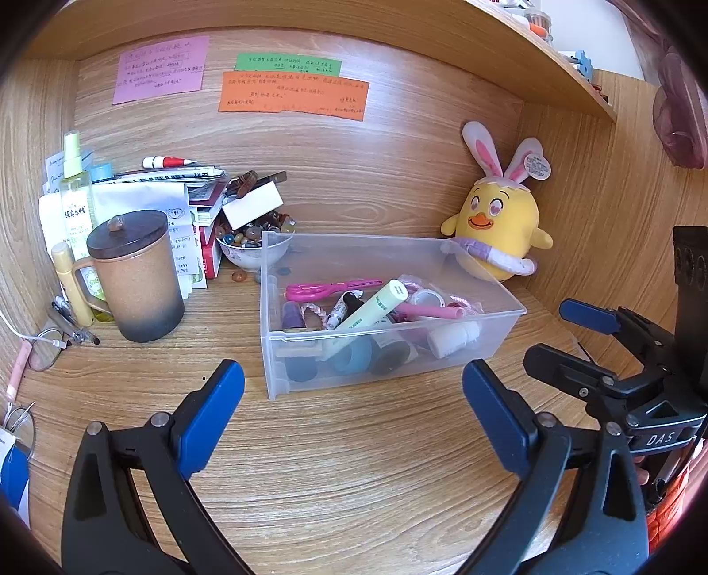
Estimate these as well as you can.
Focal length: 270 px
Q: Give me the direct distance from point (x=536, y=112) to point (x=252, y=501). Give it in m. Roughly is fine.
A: 0.67 m
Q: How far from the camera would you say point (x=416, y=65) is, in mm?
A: 311 mm
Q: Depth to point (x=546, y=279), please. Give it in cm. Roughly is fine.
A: 40 cm
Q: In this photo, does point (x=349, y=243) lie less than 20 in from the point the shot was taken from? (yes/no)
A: yes
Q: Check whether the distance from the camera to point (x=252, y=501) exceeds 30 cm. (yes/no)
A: no
